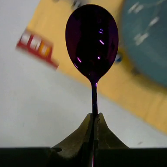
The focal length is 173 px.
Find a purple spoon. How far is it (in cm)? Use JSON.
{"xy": [92, 36], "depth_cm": 12.2}
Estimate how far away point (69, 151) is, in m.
0.07
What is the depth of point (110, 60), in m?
0.13
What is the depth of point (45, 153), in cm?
3.3
